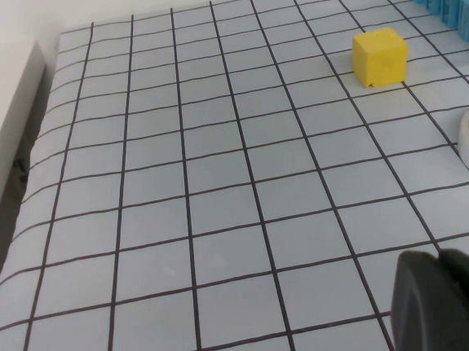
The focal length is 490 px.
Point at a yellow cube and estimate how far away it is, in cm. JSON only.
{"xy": [381, 50], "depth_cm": 43.4}
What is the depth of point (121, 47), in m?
0.593
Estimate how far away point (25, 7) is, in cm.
65.1
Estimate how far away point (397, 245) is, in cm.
31.6
